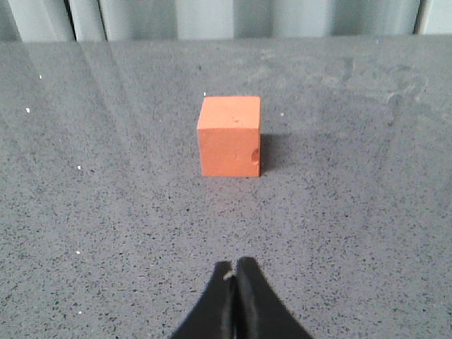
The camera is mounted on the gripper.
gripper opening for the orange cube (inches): 2.4
